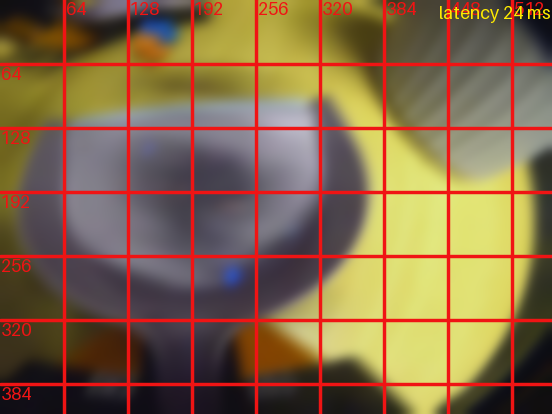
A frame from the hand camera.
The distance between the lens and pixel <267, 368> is 8.3 centimeters.
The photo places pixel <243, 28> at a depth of 22.1 centimeters.
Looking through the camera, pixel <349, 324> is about 17.2 centimeters away.
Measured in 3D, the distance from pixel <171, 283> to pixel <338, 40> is 32.1 centimeters.
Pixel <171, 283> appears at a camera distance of 14.0 centimeters.
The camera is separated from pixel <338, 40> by 24.9 centimeters.
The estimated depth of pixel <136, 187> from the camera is 14.9 centimeters.
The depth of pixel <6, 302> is 11.0 centimeters.
